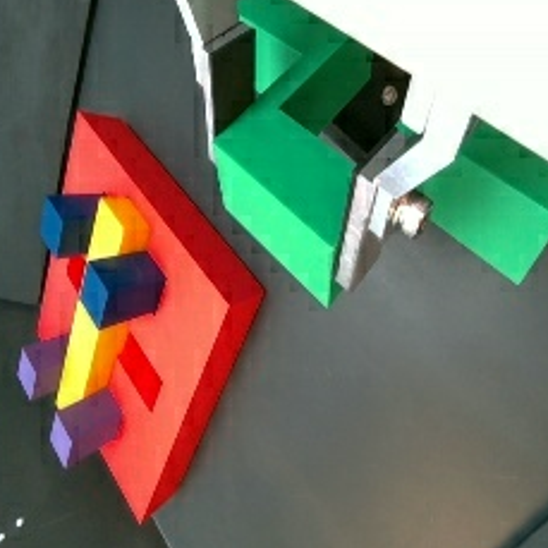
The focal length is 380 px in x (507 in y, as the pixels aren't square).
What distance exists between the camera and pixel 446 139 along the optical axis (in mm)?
95

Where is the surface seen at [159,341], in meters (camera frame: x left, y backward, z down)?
(0.105, -0.338, 0.046)

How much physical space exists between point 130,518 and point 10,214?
342 mm

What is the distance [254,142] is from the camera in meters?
0.158

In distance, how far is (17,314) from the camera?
0.547 meters

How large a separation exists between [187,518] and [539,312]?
1.241 feet

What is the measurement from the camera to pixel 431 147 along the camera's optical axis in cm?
9.8

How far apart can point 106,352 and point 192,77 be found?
8.57 inches

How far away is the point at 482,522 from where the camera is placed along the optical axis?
10.10 inches

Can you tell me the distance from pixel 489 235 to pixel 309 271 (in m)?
0.075

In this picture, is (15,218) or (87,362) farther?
(15,218)

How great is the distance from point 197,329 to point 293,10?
0.630ft

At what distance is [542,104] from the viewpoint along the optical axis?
0.203 ft

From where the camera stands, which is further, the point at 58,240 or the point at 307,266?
the point at 58,240

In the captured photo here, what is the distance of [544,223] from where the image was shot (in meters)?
0.139

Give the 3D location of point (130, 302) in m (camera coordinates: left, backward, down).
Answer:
(0.118, -0.304, 0.018)

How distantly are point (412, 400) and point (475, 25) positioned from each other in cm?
24.3

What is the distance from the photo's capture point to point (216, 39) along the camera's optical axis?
0.143m

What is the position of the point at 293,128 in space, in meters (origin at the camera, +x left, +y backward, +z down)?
(-0.008, -0.162, -0.047)

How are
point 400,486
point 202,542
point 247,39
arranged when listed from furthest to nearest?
point 202,542
point 400,486
point 247,39

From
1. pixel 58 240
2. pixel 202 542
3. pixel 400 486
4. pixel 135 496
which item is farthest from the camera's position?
pixel 202 542

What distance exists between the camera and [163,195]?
34.7 cm

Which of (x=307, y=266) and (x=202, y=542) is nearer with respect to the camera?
(x=307, y=266)
